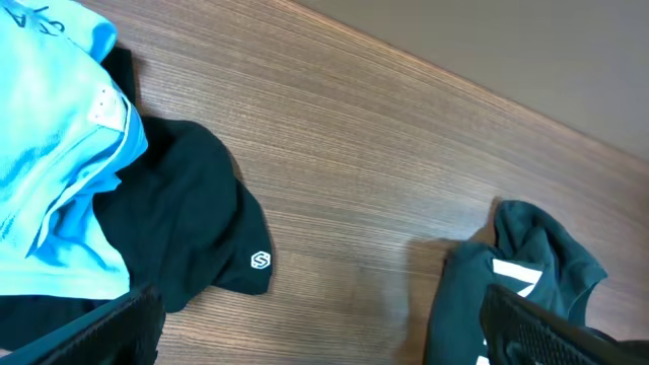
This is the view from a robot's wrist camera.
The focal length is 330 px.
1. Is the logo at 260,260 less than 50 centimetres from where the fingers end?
Yes.
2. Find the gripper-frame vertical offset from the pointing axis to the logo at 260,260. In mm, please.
131 millimetres down.
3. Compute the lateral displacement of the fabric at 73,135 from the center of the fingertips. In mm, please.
169 millimetres left.
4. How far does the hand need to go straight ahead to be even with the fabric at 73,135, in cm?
14 centimetres.
